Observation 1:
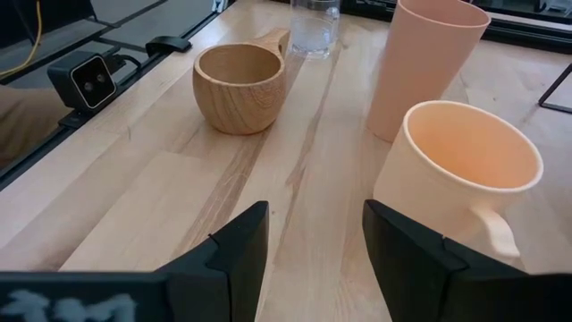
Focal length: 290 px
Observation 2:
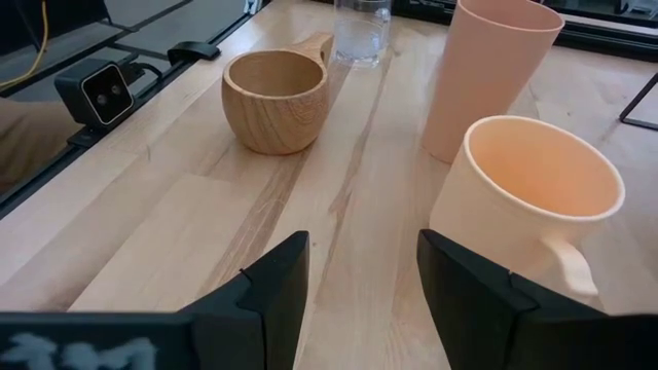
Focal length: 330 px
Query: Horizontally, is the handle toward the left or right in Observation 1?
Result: right
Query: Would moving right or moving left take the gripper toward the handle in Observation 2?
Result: right
